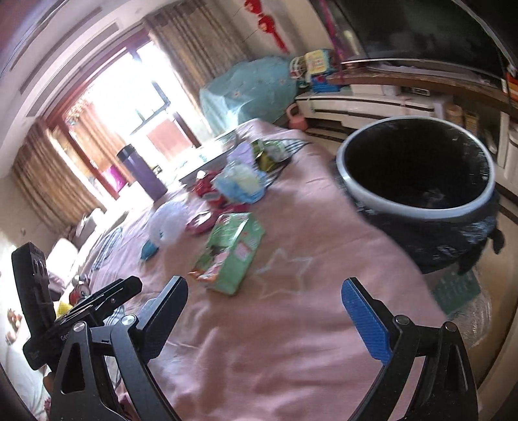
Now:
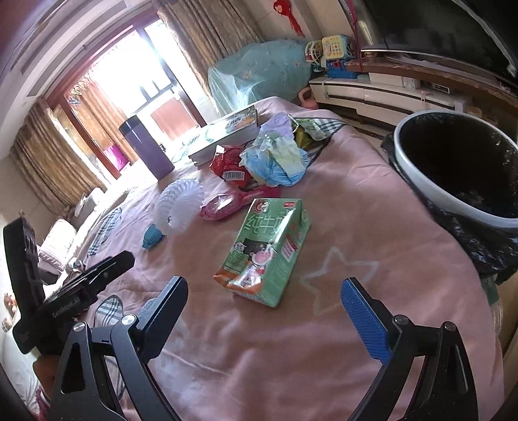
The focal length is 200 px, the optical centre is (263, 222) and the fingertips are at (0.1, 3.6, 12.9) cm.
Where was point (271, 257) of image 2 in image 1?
[226, 256]
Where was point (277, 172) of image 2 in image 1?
[241, 192]
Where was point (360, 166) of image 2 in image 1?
[309, 181]
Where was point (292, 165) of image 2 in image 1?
[251, 186]
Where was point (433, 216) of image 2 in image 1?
[364, 217]
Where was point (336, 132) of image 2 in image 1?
[297, 152]
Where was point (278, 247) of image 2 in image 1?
[232, 250]
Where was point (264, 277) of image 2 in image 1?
[220, 271]
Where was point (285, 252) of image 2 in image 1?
[239, 254]
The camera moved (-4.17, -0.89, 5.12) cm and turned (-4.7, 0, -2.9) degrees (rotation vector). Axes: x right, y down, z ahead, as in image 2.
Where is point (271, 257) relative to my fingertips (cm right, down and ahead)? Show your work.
Same point in image 1: (226, 256)
Lens distortion: small
Corrected for the turn = (226, 256) rotated by (4.7, 0, 2.9) degrees = (225, 237)
Parallax in x = 225 - 271 = -46 px
Pixels from centre = 225 - 263 = -38 px
Depth = (focal length × move right - pixels from centre × move ahead) / parallax = (200 × (-4.17) - (-38) × 5.12) / (-46) = (-834 - (-194.56)) / (-46) = -639.44 / (-46) = 13.9 cm
Right of the camera = (x - centre x) × depth / focal length = (271 - 263) × 13.9 / 200 = 0.6 cm
Down from the camera = (y - centre y) × depth / focal length = (257 - 222) × 13.9 / 200 = 2.4 cm
Offset = (right, down, depth) - fingertips = (0.6, 2.4, 13.9) - (0.1, 3.6, 12.9) = (0.5, -1.2, 1.0) cm
Would the fingertips close on that exact spot? maybe
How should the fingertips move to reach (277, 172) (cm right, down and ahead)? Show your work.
Same point in image 1: (241, 192)
Lens distortion: small
Corrected for the turn = (241, 192) rotated by (4.7, 0, 2.9) degrees = (243, 174)
Parallax in x = 243 - 277 = -34 px
Pixels from centre = 243 - 263 = -20 px
Depth = (focal length × move right - pixels from centre × move ahead) / parallax = (200 × (-4.17) - (-20) × 5.12) / (-34) = (-834 - (-102.4)) / (-34) = -731.6 / (-34) = 21.5 cm
Right of the camera ≈ 1.6 cm
Down from the camera ≈ -5.5 cm
Offset = (right, down, depth) - fingertips = (1.6, -5.5, 21.5) - (0.1, 3.6, 12.9) = (1.5, -9.1, 8.6) cm
Would the fingertips close on that exact spot? no
